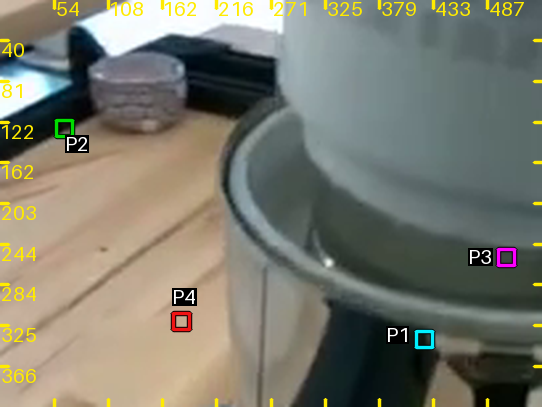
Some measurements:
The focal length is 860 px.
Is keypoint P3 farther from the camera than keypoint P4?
No
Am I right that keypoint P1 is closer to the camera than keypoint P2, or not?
Yes
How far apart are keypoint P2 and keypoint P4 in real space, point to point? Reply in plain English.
The distance from keypoint P2 to keypoint P4 is 26.5 cm.
